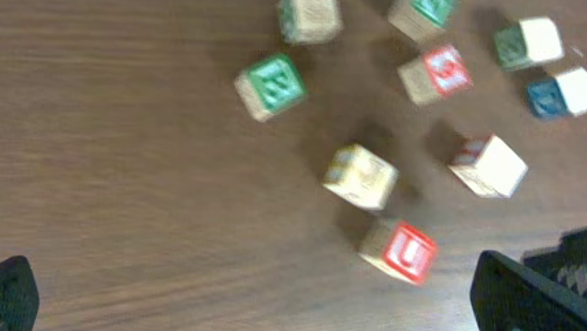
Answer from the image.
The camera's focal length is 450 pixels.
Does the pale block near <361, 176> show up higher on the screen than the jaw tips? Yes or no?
Yes
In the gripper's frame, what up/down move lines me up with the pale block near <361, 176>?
Down: 8.6 cm
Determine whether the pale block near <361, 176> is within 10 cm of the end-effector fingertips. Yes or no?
No
